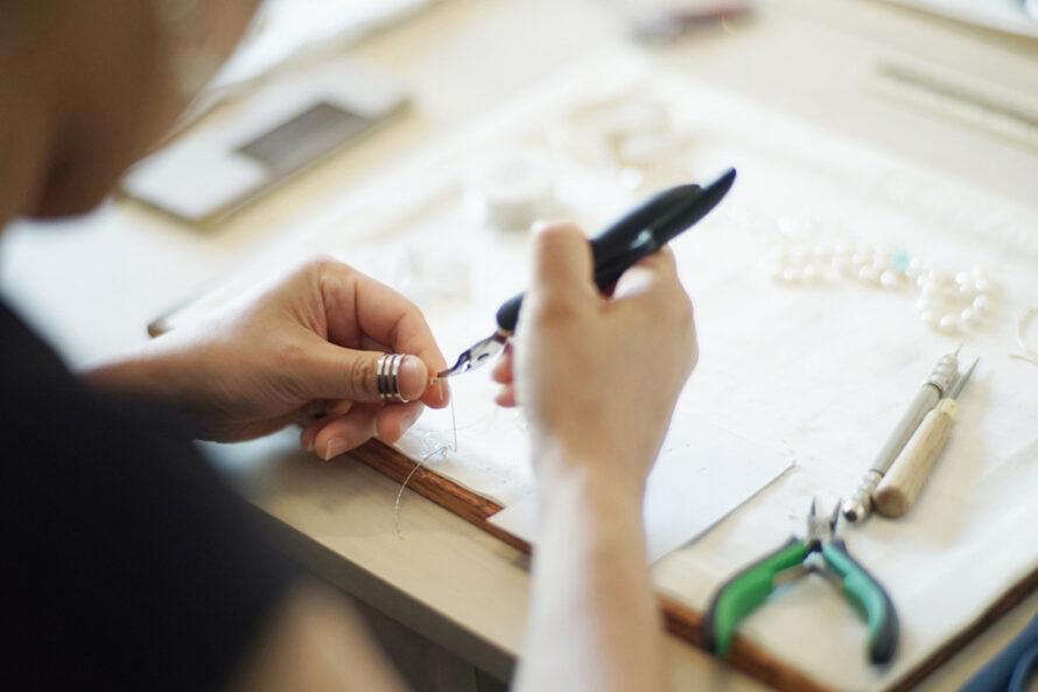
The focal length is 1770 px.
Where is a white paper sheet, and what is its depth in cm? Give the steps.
Location: (681, 486)
Opposite edges: (509, 532), (786, 458)
Apparent size = √((786 - 509)² + (532 - 458)²) = 287 px
Real size ≈ 14.6 cm
Depth = focal length × real size / apparent size = 1770 × 14.6 / 287 = 90.0 cm
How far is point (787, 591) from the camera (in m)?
0.840
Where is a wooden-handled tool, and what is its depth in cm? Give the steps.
Location: (918, 455)
Opposite edges: (883, 515), (975, 361)
Apparent size = √((975 - 883)² + (515 - 361)²) = 179 px
Real size ≈ 8.9 cm
Depth = focal length × real size / apparent size = 1770 × 8.9 / 179 = 88.0 cm
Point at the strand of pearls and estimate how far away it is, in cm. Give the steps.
Location: (882, 273)
Opposite edges: (770, 243), (991, 306)
Apparent size = √((991 - 770)² + (306 - 243)²) = 230 px
Real size ≈ 13.5 cm
Depth = focal length × real size / apparent size = 1770 × 13.5 / 230 = 103.9 cm
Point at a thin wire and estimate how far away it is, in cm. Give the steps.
Location: (423, 463)
Opposite edges: (393, 526), (453, 397)
Apparent size = √((453 - 393)² + (526 - 397)²) = 142 px
Real size ≈ 7.5 cm
Depth = focal length × real size / apparent size = 1770 × 7.5 / 142 = 93.5 cm
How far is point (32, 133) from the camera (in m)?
0.744
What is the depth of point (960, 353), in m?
0.972
